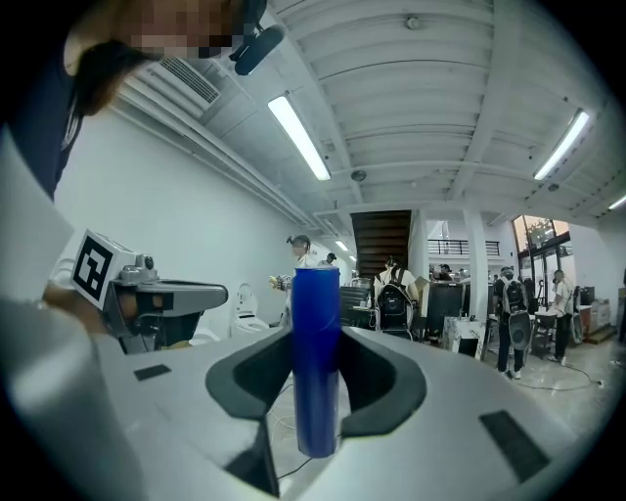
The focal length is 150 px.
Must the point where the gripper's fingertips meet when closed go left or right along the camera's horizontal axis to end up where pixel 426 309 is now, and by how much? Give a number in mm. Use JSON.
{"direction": "right", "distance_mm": 1935}

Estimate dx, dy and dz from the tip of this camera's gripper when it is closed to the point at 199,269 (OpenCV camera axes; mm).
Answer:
(-1599, 166, 1655)

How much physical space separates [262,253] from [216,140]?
80.13 inches

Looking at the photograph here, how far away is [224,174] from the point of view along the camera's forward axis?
6.502 ft

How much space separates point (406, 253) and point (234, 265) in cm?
401.5

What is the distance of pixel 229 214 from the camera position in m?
2.203

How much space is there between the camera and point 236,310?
2134 millimetres

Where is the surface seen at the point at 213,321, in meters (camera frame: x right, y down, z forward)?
(-1.490, 1.005, 1.844)

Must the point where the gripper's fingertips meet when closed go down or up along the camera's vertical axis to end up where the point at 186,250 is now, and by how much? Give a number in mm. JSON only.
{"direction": "up", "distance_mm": 93}

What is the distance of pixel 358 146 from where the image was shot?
168.9cm

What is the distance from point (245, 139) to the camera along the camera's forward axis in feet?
5.564

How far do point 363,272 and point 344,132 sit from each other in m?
3.604

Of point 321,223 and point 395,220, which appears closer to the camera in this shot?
point 395,220

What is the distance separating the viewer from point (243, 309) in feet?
7.453

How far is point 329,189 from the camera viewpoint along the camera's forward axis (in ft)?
8.937

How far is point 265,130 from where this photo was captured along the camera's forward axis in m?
1.568

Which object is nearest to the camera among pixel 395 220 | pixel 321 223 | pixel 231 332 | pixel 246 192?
pixel 231 332

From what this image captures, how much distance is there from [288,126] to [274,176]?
147.0 cm

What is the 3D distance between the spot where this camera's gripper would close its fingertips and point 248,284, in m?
2.696

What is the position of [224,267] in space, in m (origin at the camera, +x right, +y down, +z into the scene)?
(-1.404, 0.215, 2.115)

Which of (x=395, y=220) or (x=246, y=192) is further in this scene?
(x=395, y=220)

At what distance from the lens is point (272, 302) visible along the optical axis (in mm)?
2978

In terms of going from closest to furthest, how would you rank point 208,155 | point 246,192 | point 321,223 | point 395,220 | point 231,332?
1. point 208,155
2. point 231,332
3. point 246,192
4. point 395,220
5. point 321,223

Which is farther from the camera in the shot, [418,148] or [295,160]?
[295,160]

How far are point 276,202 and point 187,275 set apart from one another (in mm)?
2087

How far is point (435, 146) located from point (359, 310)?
8.198 feet

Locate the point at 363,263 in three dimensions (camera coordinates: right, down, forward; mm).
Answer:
(1463, 290, 4242)
